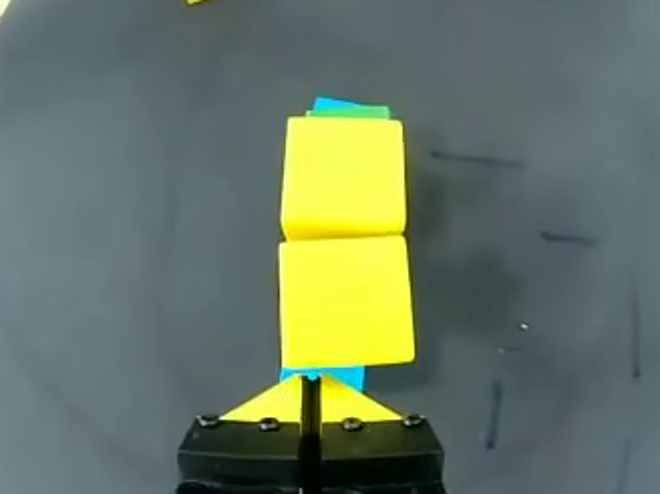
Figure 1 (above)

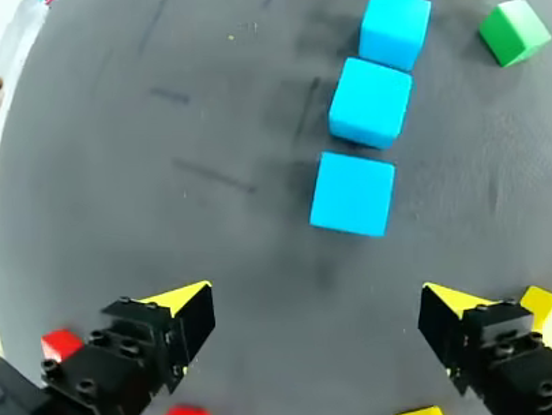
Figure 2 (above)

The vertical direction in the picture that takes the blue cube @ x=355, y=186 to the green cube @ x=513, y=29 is up.
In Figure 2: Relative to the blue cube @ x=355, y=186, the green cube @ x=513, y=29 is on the right in the image.
